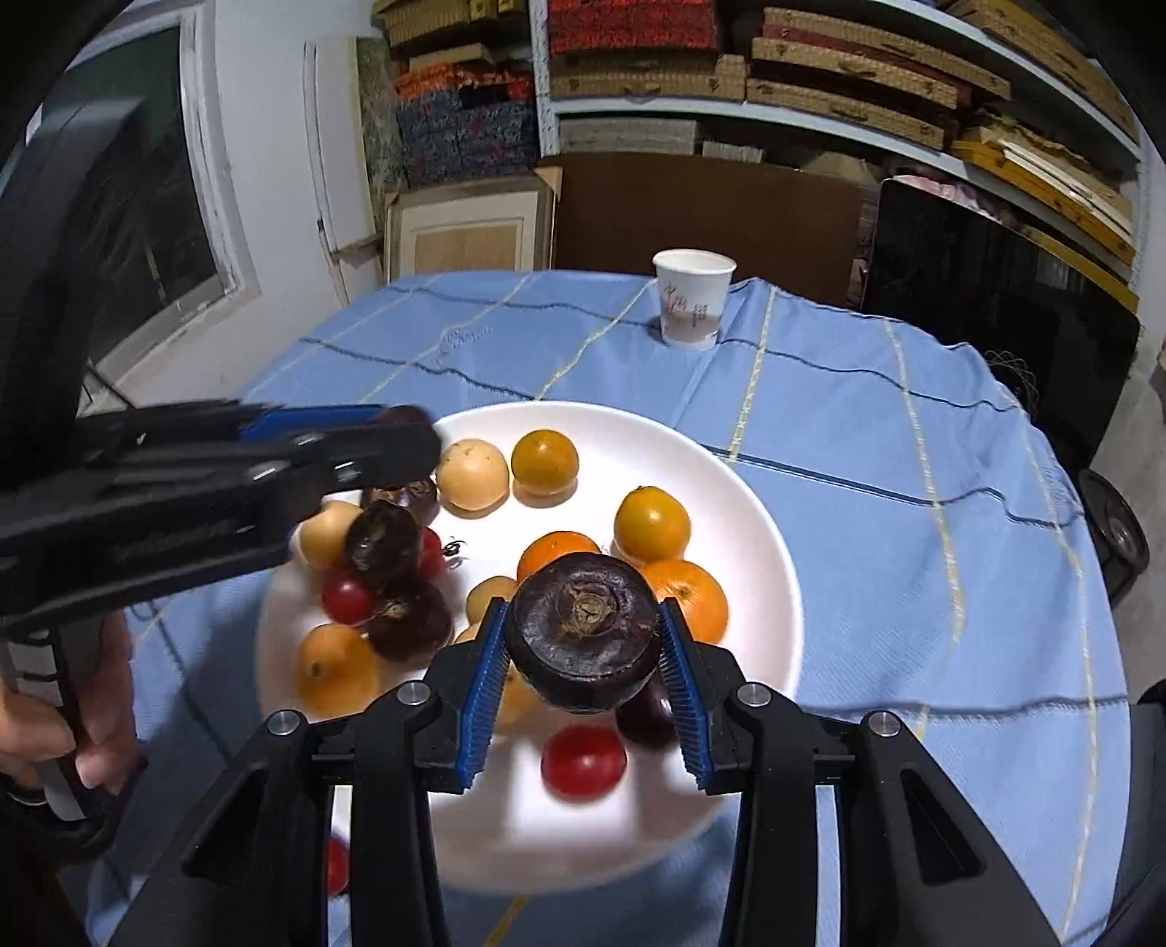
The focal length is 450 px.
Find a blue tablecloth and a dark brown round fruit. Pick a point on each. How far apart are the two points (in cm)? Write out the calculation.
Blue tablecloth: at (912, 547), depth ≈ 22.1 cm
Dark brown round fruit: at (584, 642), depth ≈ 10.2 cm
Gap in the image plane ≈ 20.0 cm
Depth gap = 22.1 - 10.2 = 11.9 cm
Total distance = √(gap in the image plane² + depth gap²) = √(20.0² + 11.9²) = 23.3 cm
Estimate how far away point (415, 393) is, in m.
0.36
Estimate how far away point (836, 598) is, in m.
0.21
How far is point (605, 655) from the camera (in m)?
0.10
